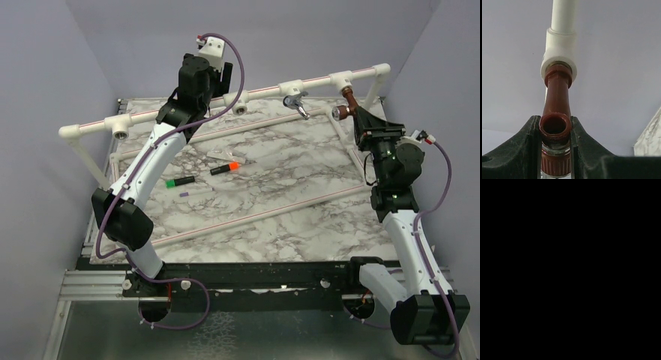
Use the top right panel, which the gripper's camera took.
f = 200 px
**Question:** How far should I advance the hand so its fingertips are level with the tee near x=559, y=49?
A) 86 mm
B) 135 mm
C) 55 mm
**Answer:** A

